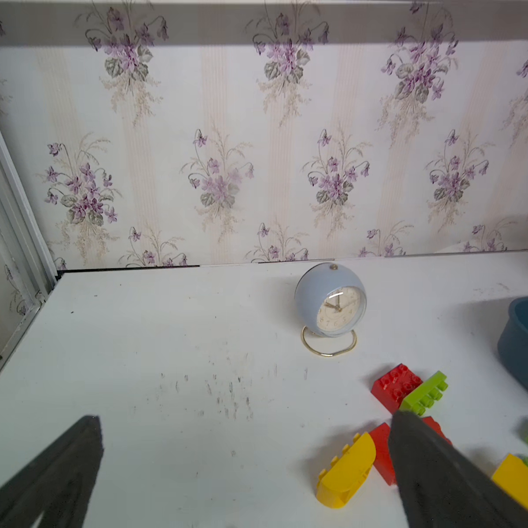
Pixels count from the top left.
> If the image is rotated 180 degrees, which side of the red studded plastic brick seen at <399, 382> does the small square yellow lego seen at <519, 481> end up on: left or right?
left
> To have a horizontal scan of the image reach the small square yellow lego seen at <519, 481> only after the red studded plastic brick seen at <399, 382>, should it begin at the right or left edge?
left
